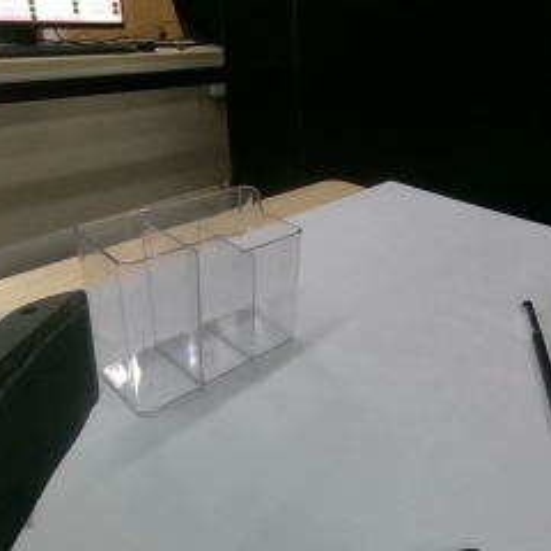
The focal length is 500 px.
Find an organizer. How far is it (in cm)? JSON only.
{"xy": [187, 295], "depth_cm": 27.4}
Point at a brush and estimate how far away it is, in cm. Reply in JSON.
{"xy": [545, 366], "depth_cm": 33.8}
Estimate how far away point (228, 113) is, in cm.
141.8
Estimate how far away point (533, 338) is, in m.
0.369
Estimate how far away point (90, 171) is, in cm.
158.3
